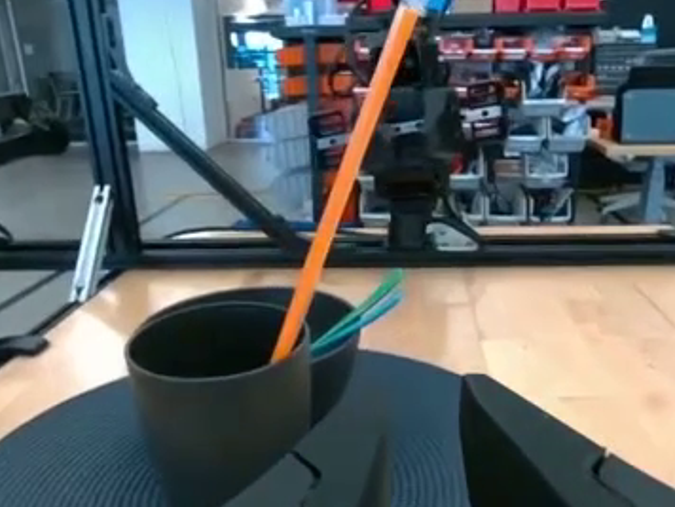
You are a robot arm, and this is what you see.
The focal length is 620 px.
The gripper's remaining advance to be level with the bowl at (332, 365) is 23.4 centimetres.
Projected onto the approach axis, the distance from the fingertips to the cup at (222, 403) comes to 10.6 centimetres.
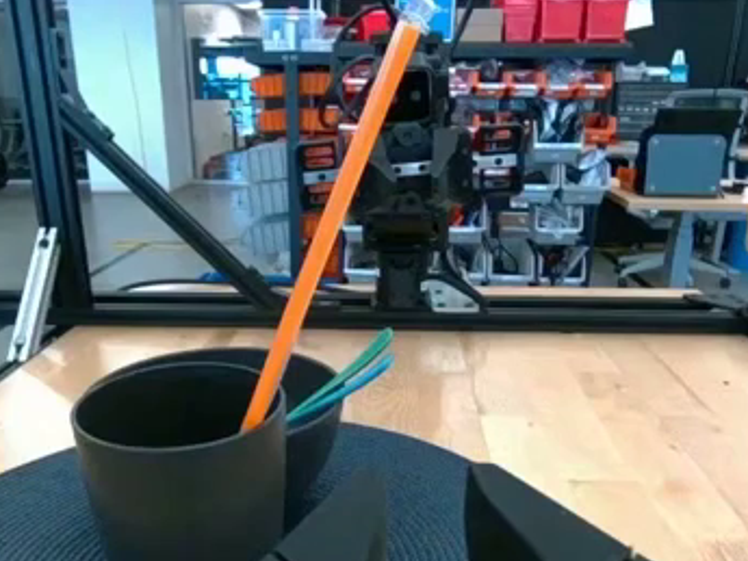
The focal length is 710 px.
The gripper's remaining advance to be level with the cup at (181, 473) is 10.6 centimetres.
